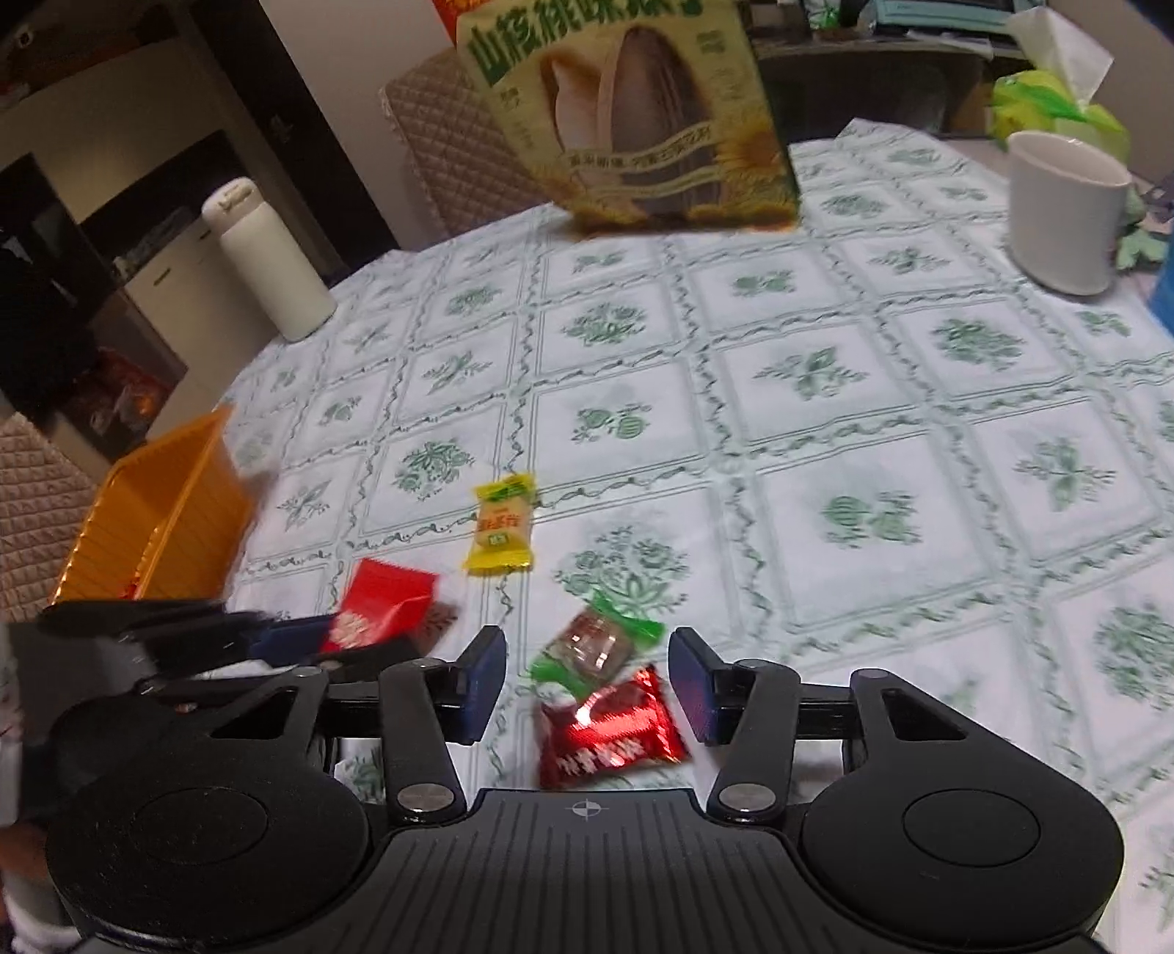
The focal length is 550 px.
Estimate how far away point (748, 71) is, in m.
0.239
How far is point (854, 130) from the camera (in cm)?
42.1
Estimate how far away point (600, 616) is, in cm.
19.0
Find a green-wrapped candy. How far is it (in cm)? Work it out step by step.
Position in the image: (593, 646)
Edges: (568, 625), (621, 672)
Span in pixels = √((621 - 568)² + (672 - 625)²) = 71 px
Physical span ≈ 2.5 cm
Distance from the camera = focal length × physical span / span in pixels = 550 × 2.5 / 71 = 19.4 cm
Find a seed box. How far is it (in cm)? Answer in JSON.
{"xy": [631, 109], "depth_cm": 28.6}
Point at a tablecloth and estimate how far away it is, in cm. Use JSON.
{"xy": [844, 411], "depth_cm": 22.4}
